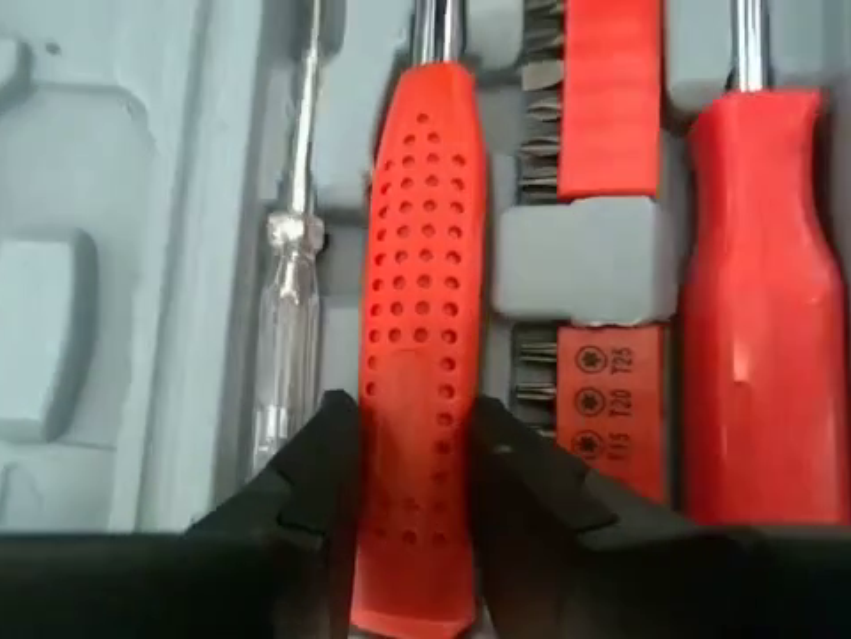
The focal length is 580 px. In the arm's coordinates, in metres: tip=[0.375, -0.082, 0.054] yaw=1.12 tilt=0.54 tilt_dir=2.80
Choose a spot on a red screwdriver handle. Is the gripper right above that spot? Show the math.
Red screwdriver handle: pixel (412, 320)
Going straight down, the gripper lands at: (416, 425)
Gap right in the picture ≈ -0.001 m
Gap up in the picture ≈ 0.020 m
Picture right, in the arm's axes = (cos(yaw), sin(yaw)) = (cos(1.12), sin(1.12)) = (0.436, 0.900)
Picture up, in the arm's axes = (-sin(yaw), cos(yaw)) = (-0.900, 0.436)
Move = gap right × picture right + gap up × picture up = -0.001 × (0.436, 0.900) + 0.020 × (-0.900, 0.436) = (-0.018, 0.008) m
Target = tip + move = (0.375, -0.082) + (-0.018, 0.008) = (0.357, -0.074) m
Distance to move = √((-0.018)² + 0.008²) = 0.01970 m
Lined up (within 0.02 m)? 0.01970 < 0.02, so yes
